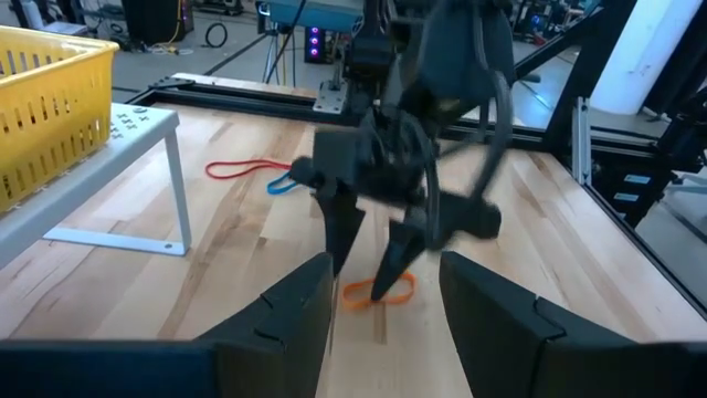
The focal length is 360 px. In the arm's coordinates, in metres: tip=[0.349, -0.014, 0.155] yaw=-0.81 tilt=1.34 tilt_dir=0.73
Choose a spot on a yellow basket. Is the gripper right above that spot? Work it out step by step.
Yellow basket: pixel (55, 65)
Where the gripper would land: below the image
Offset right in the image ≈ -0.154 m
Offset up in the image ≈ 0.091 m
Image right, in the arm's axes = (cos(yaw), sin(yaw)) = (cos(-0.81), sin(-0.81)) = (0.689, -0.724)
Image up, in the arm's axes = (-sin(yaw), cos(yaw)) = (0.724, 0.689)
Move = offset right * image right + offset up * image up = -0.154 * (0.689, -0.724) + 0.091 * (0.724, 0.689) = (-0.040, 0.174) m
New position = tip + move = (0.349, -0.014) + (-0.040, 0.174) = (0.309, 0.160) m
Distance to move = sqrt((-0.040)^2 + 0.174^2) = 0.179 m
Lined up (within 0.02 m)? 0.179 >= 0.02, so no
